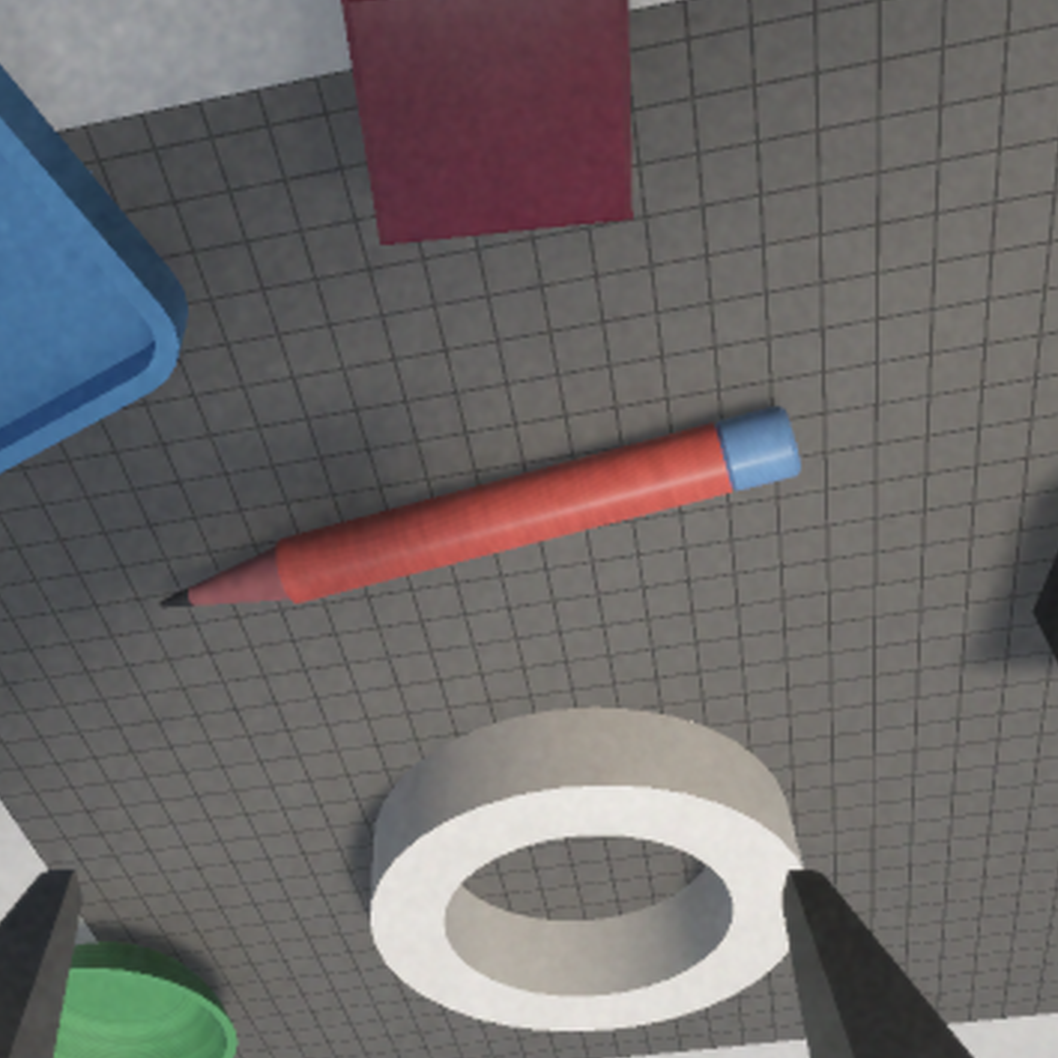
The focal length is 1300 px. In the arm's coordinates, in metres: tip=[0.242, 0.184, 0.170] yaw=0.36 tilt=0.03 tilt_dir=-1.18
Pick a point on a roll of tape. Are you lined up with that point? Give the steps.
Roll of tape: at (584, 793)
Going straight down, the gripper lands at: (431, 253)
Error right in the image: about 0.037 m
Error up in the image: about -0.129 m
Image right, in the arm's axes = (cos(yaw), sin(yaw)) = (cos(0.36), sin(0.36)) = (0.936, 0.352)
Image up, in the arm's axes = (-sin(yaw), cos(yaw)) = (-0.352, 0.936)
Move = error right * image right + error up * image up = 0.037 * (0.936, 0.352) + (-0.129) * (-0.352, 0.936) = (0.080, -0.108) m
New position = tip + move = (0.242, 0.184) + (0.080, -0.108) = (0.322, 0.076) m
Distance to move = sqrt(0.080^2 + (-0.108)^2) = 0.134 m
Lined up (within 0.02 m)? 0.134 >= 0.02, so no
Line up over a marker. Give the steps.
Marker: at (512, 512)
Going straight down, the gripper lands at: (431, 253)
Error right in the image: about 0.017 m
Error up in the image: about -0.052 m
Image right, in the arm's axes = (cos(yaw), sin(yaw)) = (cos(0.36), sin(0.36)) = (0.936, 0.352)
Image up, in the arm's axes = (-sin(yaw), cos(yaw)) = (-0.352, 0.936)
Move = error right * image right + error up * image up = 0.017 * (0.936, 0.352) + (-0.052) * (-0.352, 0.936) = (0.034, -0.043) m
New position = tip + move = (0.242, 0.184) + (0.034, -0.043) = (0.276, 0.141) m
Distance to move = sqrt(0.034^2 + (-0.043)^2) = 0.055 m
Lined up already (within 0.02 m)? 0.055 >= 0.02, so no
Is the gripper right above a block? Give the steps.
Block: at (491, 61)
Going straight down, the gripper lands at: (431, 253)
Error right in the image: about 0.009 m
Error up in the image: about 0.051 m
Image right, in the arm's axes = (cos(yaw), sin(yaw)) = (cos(0.36), sin(0.36)) = (0.936, 0.352)
Image up, in the arm's axes = (-sin(yaw), cos(yaw)) = (-0.352, 0.936)
Move = error right * image right + error up * image up = 0.009 * (0.936, 0.352) + 0.051 * (-0.352, 0.936) = (-0.010, 0.051) m
New position = tip + move = (0.242, 0.184) + (-0.010, 0.051) = (0.232, 0.235) m
Distance to move = sqrt((-0.010)^2 + 0.051^2) = 0.052 m
Lined up (within 0.02 m)? 0.052 >= 0.02, so no
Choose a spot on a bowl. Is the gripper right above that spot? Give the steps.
Bowl: at (138, 1023)
Going straight down, the gripper lands at: (431, 253)
Error right in the image: about -0.091 m
Error up in the image: about -0.273 m
Image right, in the arm's axes = (cos(yaw), sin(yaw)) = (cos(0.36), sin(0.36)) = (0.936, 0.352)
Image up, in the arm's axes = (-sin(yaw), cos(yaw)) = (-0.352, 0.936)
Move = error right * image right + error up * image up = -0.091 * (0.936, 0.352) + (-0.273) * (-0.352, 0.936) = (0.011, -0.288) m
New position = tip + move = (0.242, 0.184) + (0.011, -0.288) = (0.253, -0.104) m
Distance to move = sqrt(0.011^2 + (-0.288)^2) = 0.288 m
Lined up (within 0.02 m)? 0.288 >= 0.02, so no
